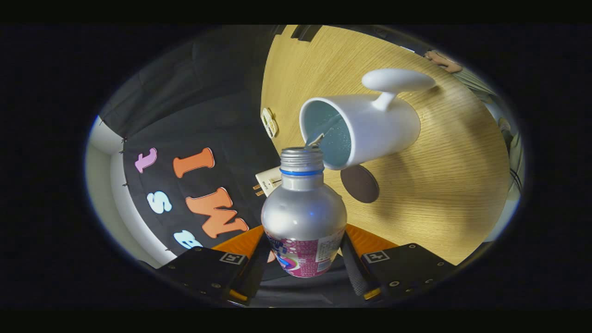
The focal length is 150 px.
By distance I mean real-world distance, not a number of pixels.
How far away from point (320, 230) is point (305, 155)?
0.182ft

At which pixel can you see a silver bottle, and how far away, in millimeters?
[303,208], 92 millimeters

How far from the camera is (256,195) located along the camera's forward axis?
27.77 inches

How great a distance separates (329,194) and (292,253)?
5.8cm

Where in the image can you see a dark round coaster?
(360, 183)

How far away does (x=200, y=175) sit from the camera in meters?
0.614

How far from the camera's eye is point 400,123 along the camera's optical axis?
0.092 metres

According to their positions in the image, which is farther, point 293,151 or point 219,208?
point 219,208

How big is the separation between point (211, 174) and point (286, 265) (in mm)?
662

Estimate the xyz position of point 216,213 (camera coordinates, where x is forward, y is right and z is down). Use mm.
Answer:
(639, -400, 231)

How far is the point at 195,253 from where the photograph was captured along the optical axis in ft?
0.221

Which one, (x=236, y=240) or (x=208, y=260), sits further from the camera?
(x=236, y=240)

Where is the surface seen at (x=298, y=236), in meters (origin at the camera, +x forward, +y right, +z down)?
(0.089, 0.000, 0.047)

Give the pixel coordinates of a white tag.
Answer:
[268, 181]

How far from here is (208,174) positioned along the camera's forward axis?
628 mm

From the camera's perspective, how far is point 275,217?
0.314 feet

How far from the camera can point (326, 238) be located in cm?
9.3

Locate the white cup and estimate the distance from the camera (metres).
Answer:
(369, 130), 0.087 metres

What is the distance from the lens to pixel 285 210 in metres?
0.094

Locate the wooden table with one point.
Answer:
(453, 185)

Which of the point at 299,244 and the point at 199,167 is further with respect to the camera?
the point at 199,167

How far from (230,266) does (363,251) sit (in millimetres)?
84
